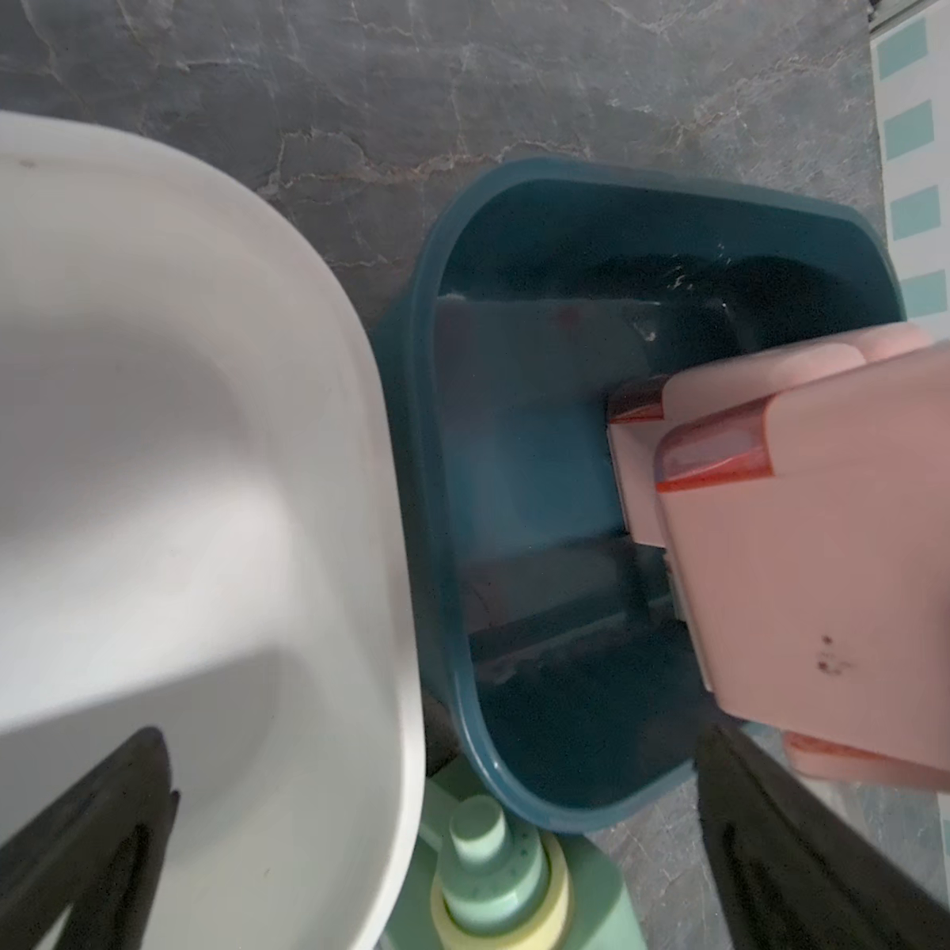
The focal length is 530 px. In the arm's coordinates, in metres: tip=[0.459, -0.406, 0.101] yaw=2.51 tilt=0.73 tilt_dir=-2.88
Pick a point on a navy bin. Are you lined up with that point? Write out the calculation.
Navy bin: pixel (590, 279)
Spot straight below the gripper: (360, 705)
Error right in the image: about 0.111 m
Error up in the image: about 0.127 m
Image right, in the arm's axes = (cos(yaw), sin(yaw)) = (cos(2.51), sin(2.51)) = (-0.807, 0.590)
Image up, in the arm's axes = (-sin(yaw), cos(yaw)) = (-0.590, -0.807)
Move = error right * image right + error up * image up = 0.111 * (-0.807, 0.590) + 0.127 * (-0.590, -0.807) = (-0.165, -0.037) m
Goal = tip + move = (0.459, -0.406) + (-0.165, -0.037) = (0.294, -0.443) m
Distance to move = sqrt((-0.165)^2 + (-0.037)^2) = 0.169 m
Lined up (within 0.02 m)? 0.169 >= 0.02, so no
